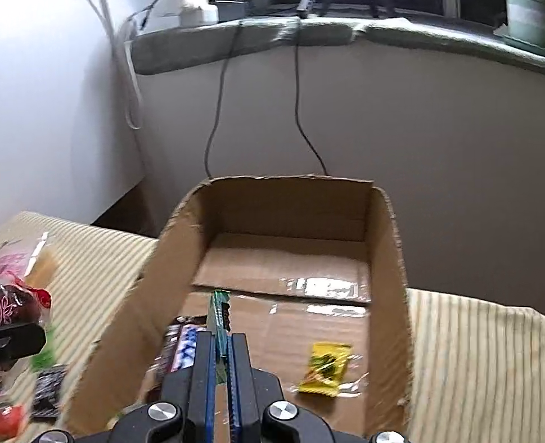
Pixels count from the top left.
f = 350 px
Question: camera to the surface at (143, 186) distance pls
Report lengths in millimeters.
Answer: 763 millimeters.

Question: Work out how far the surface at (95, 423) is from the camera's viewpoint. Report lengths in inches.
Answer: Around 6.2 inches.

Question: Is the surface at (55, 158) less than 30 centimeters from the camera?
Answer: no

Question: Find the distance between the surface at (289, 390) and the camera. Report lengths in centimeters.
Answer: About 20.7 centimeters.

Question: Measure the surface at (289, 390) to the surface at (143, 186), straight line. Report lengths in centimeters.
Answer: I'd say 66.5 centimeters.

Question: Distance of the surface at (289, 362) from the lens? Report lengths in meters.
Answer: Somewhere near 0.228 meters.

